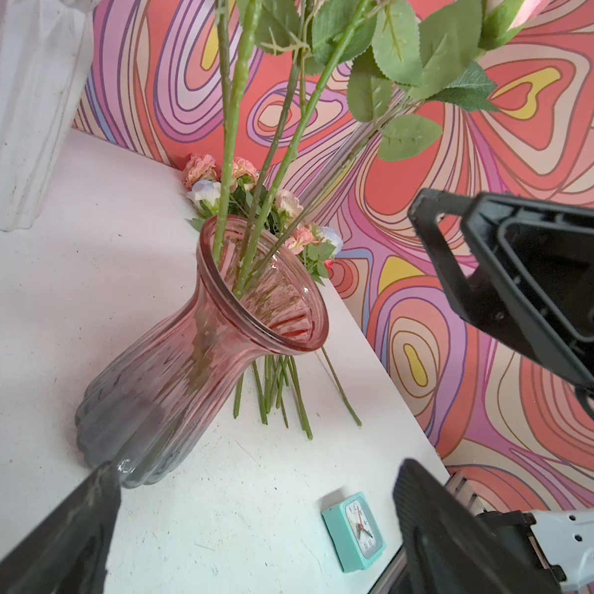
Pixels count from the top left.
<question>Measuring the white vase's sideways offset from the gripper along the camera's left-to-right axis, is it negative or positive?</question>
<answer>negative</answer>
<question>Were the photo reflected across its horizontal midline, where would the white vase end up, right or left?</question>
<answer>left</answer>
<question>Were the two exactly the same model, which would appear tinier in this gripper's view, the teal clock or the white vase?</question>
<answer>the teal clock</answer>
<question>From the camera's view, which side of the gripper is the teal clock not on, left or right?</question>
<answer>left</answer>
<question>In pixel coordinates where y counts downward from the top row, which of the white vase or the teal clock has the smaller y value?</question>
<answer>the white vase</answer>
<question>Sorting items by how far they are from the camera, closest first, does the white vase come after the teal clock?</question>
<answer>no</answer>
